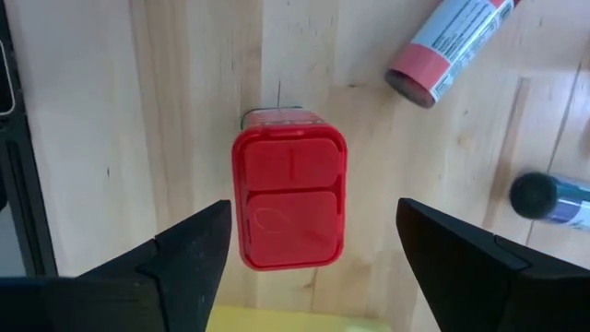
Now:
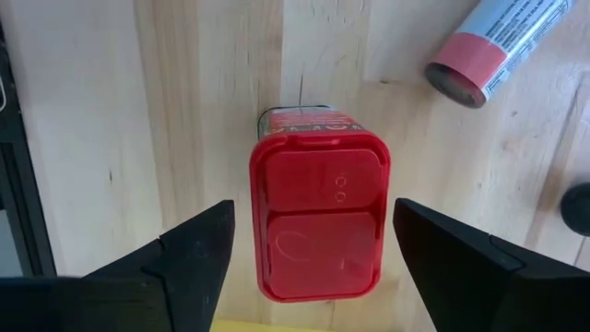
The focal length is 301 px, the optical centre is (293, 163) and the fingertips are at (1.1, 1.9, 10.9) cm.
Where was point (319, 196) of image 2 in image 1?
[289, 178]
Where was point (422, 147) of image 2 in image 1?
[387, 143]
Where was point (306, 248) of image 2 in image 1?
[279, 222]
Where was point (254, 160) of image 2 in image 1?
[235, 149]
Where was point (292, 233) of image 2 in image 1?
[267, 209]
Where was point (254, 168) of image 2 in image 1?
[235, 156]
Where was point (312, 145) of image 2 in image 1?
[282, 135]
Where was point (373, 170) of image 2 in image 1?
[333, 156]
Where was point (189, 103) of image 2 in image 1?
[179, 105]
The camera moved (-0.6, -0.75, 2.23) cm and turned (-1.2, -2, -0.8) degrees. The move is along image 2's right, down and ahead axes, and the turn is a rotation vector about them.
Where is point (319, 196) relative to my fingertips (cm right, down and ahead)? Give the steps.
Same point in image 1: (289, 178)
Lens distortion: small
With the camera's turn undone = (289, 178) rotated by (1.2, 2, 0.8) degrees = (299, 172)
Parallax in y = 172 - 196 = -24 px
Pixels from centre = 172 - 163 = 9 px
Depth = (focal length · move down - pixels from centre · move ahead) / parallax = (301 · (-0.75) - 9 · 2.23) / (-24) = (-225.75 - 20.07) / (-24) = -245.82 / (-24) = 10.2 cm
Right of the camera = (x - centre x) · depth / focal length = (319 - 293) · 10.2 / 301 = 0.9 cm
Down from the camera = (y - centre y) · depth / focal length = (196 - 163) · 10.2 / 301 = 1.1 cm
Offset = (right, down, depth) - fingertips = (0.9, 1.1, 10.2) - (1.1, 1.9, 10.9) = (-0.2, -0.8, -0.7) cm
Is that point where the fingertips would close? yes
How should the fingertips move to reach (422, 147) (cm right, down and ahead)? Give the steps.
Same point in image 1: (387, 143)
Lens distortion: small
With the camera's turn undone = (387, 143) rotated by (1.2, 2, 0.8) degrees = (399, 138)
Parallax in x = 399 - 422 = -23 px
Pixels from centre = 399 - 293 = 106 px
Depth = (focal length · move right - pixels from centre · move ahead) / parallax = (301 · (-0.6) - 106 · 2.23) / (-23) = (-180.6 - 236.38) / (-23) = -416.98 / (-23) = 18.1 cm
Right of the camera = (x - centre x) · depth / focal length = (422 - 293) · 18.1 / 301 = 7.8 cm
Down from the camera = (y - centre y) · depth / focal length = (147 - 163) · 18.1 / 301 = -1.0 cm
Offset = (right, down, depth) - fingertips = (7.8, -1.0, 18.1) - (1.1, 1.9, 10.9) = (6.7, -2.9, 7.2) cm
Is that point where the fingertips would close? no
